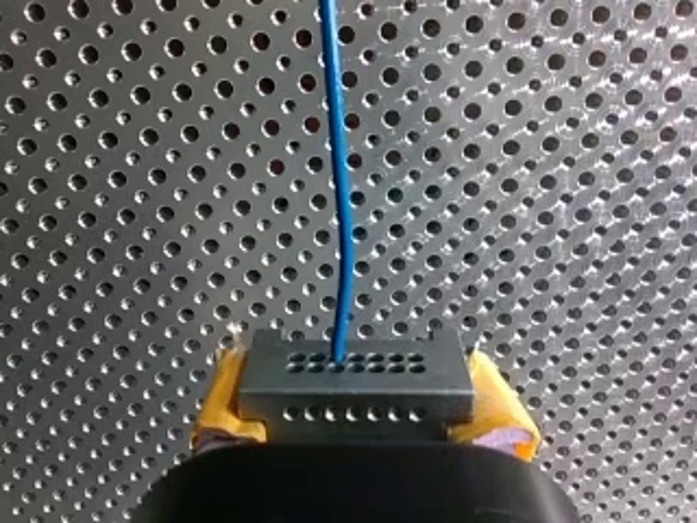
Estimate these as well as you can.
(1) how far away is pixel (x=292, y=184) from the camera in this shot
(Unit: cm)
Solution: 34.2cm.
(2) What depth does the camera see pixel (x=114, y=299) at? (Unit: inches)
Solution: 14.2in.
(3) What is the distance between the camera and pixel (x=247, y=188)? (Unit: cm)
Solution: 33.9cm.
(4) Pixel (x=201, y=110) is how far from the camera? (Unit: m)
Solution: 0.324m.
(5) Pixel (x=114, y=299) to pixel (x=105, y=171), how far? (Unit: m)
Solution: 0.073m.
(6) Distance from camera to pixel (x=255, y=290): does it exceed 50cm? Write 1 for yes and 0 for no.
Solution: 0
